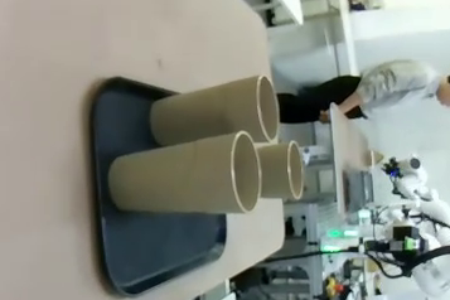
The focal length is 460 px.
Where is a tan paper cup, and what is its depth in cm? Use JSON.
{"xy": [212, 174], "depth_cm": 45.0}
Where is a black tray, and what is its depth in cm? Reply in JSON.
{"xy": [148, 250], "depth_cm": 58.9}
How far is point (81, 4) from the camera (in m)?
0.498
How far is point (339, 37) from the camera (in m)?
3.763
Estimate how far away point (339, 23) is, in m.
3.771
